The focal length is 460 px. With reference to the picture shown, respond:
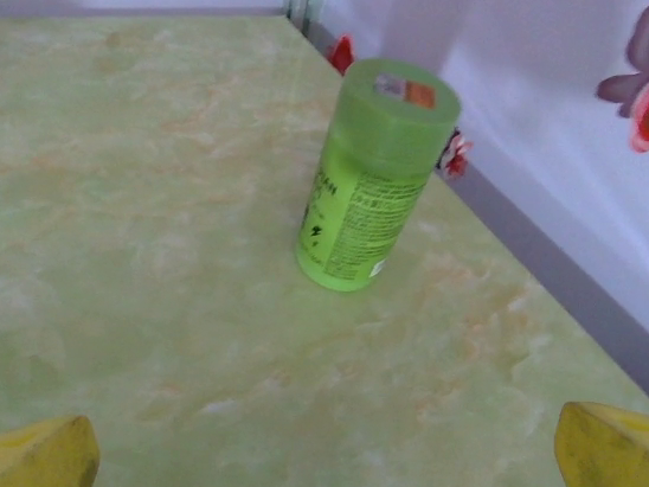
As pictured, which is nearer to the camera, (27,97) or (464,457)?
(464,457)

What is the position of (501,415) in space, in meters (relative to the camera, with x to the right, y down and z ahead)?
(0.085, 0.082, 0.219)

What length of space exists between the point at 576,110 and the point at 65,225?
31.6 centimetres

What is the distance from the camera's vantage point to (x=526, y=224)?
35.3 centimetres

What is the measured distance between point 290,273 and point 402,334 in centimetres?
6.7

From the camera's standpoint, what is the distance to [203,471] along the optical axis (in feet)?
0.569

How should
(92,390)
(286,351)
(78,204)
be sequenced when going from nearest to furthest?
(92,390)
(286,351)
(78,204)

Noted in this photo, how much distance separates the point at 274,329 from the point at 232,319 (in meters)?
0.021

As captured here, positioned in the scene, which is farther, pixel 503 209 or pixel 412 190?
pixel 503 209

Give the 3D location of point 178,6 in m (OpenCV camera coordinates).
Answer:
(-0.142, -0.229, 0.445)

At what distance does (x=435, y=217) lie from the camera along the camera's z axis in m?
0.311

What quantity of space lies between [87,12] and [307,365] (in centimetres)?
38.6

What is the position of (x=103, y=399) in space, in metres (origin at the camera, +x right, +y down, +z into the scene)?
(-0.089, 0.063, 0.183)

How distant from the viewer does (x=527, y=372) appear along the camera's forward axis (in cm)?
24.1

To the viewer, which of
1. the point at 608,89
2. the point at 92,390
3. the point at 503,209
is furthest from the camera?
the point at 503,209

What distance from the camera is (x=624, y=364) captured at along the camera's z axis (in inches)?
12.32

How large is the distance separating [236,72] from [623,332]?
34.7cm

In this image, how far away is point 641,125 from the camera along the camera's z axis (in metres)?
0.274

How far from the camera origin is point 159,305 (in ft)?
0.715

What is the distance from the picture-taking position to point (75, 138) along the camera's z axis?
0.932ft

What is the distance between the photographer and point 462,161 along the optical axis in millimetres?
391

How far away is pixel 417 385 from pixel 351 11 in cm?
38.6

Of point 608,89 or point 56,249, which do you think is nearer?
point 56,249
